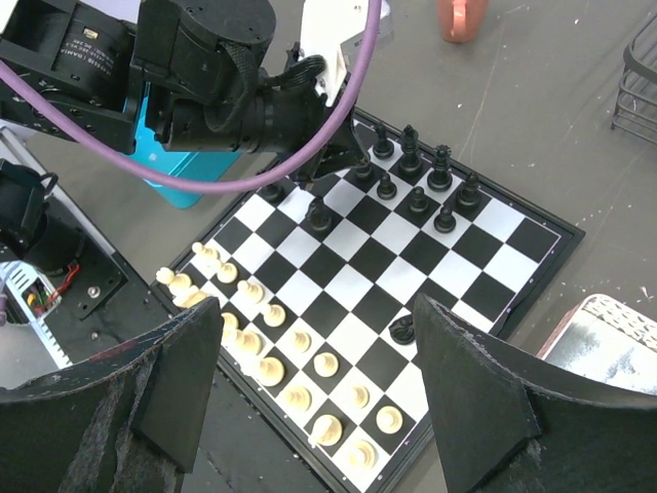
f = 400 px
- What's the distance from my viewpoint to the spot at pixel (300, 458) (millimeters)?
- 359 millimeters
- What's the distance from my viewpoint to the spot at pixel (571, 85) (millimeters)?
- 457 millimeters
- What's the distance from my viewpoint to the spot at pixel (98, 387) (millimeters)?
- 68 millimeters
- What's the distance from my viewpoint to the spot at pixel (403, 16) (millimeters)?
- 558 millimeters
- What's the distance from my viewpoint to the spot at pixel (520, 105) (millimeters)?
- 461 millimeters
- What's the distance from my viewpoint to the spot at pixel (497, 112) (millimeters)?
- 463 millimeters
